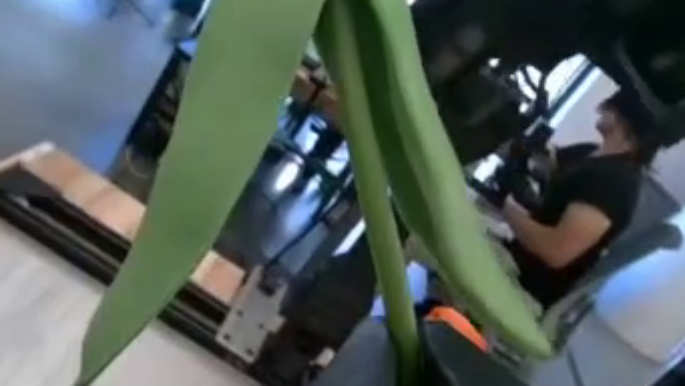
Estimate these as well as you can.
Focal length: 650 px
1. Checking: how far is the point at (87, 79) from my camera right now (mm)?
The point at (87, 79) sits about 3088 millimeters away.
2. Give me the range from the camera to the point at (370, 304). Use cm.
Roughly 68.5 centimeters from the viewpoint.
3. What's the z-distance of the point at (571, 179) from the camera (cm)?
Its depth is about 205.4 centimeters.
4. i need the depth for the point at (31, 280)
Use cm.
65.1 centimeters, roughly.
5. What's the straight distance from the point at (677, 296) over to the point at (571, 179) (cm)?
My estimate is 253.3 centimeters.
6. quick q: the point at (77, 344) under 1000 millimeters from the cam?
Yes
